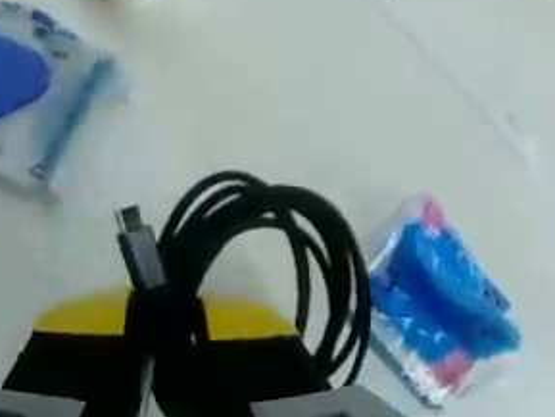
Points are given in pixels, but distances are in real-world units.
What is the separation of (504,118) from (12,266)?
17.68 inches

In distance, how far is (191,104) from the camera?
261mm

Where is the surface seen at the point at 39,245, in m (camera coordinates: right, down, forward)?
(-0.128, 0.025, 0.197)

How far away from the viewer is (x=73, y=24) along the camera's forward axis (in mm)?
249

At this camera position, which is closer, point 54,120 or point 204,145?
point 54,120

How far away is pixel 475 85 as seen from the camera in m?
0.383

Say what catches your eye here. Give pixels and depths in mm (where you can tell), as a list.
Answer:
- coiled black cable [262,264]
- tabletop [348,77]: 319 mm

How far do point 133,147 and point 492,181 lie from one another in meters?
0.308

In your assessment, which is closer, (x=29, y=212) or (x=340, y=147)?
(x=29, y=212)

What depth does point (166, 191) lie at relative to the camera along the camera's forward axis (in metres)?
0.235

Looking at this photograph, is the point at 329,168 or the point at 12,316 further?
the point at 329,168

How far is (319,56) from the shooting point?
317mm

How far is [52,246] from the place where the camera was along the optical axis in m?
0.200

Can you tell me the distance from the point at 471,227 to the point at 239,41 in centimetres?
24.2

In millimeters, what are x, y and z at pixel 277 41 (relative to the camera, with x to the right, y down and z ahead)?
(4, -132, 308)

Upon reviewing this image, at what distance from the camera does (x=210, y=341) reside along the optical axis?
0.089 meters

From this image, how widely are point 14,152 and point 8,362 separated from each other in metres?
0.121

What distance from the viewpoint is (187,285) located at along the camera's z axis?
12.1cm
